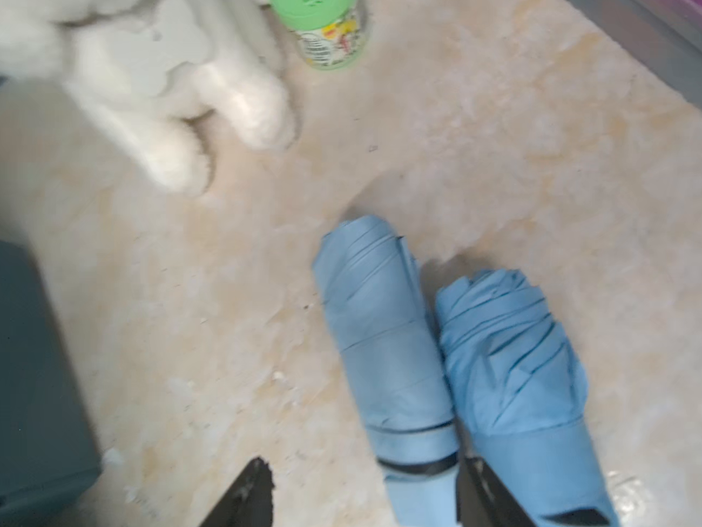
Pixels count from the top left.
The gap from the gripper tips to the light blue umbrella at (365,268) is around 0.123 metres.
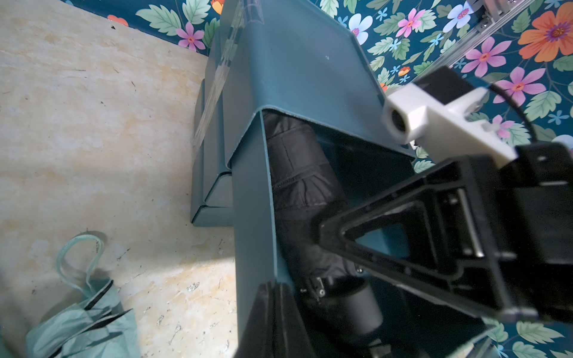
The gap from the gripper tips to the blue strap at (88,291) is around 0.228 metres.
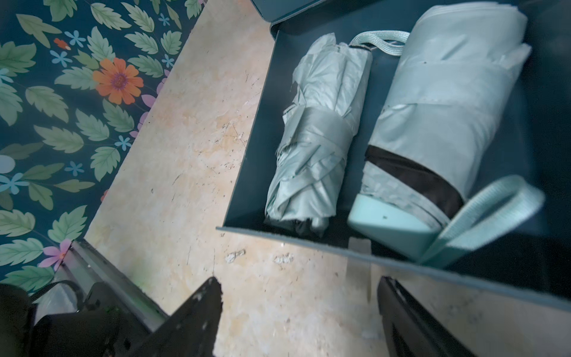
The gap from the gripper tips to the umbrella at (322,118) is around 0.105 metres.
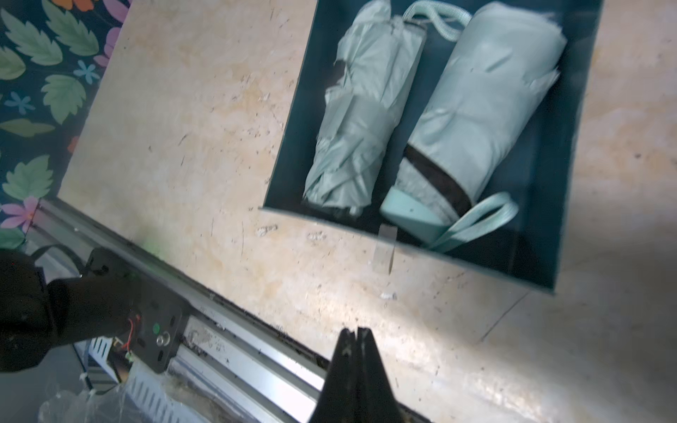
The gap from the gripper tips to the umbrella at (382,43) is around 0.173 metres.
